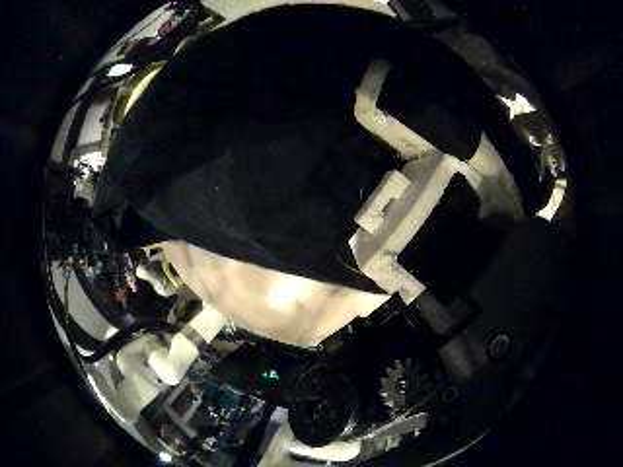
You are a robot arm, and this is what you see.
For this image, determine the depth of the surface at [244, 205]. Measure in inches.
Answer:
About 7.9in.
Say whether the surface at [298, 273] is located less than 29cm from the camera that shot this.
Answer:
Yep.
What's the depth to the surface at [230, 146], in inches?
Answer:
Depth: 6.9in.
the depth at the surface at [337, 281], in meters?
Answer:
Around 0.204m.
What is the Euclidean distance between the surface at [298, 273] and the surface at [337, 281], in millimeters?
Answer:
Roughly 59mm.
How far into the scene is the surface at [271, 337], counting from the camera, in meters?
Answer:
About 0.305m from the camera.
